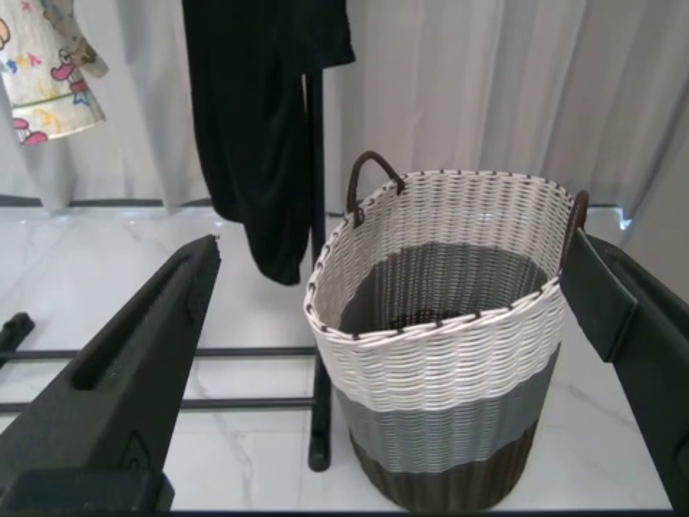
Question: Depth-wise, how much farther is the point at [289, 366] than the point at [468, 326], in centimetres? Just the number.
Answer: 54.0

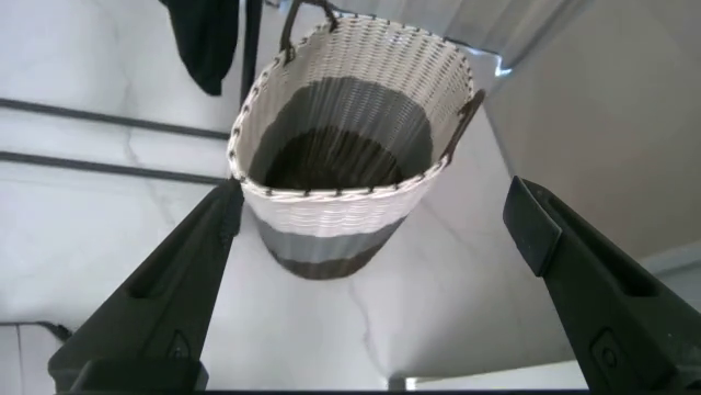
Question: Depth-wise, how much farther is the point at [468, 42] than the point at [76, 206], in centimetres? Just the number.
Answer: 71.1

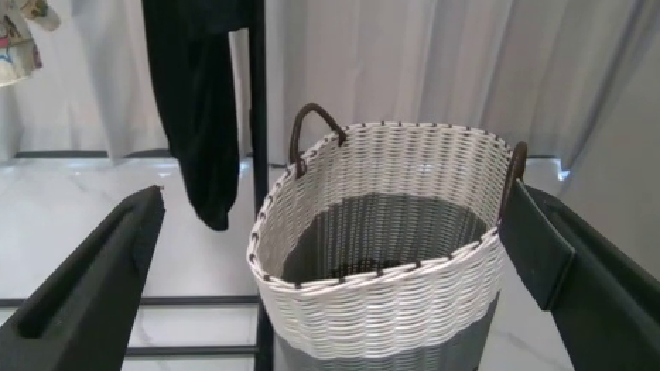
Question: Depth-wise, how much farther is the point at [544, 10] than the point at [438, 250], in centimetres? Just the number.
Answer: 44.3

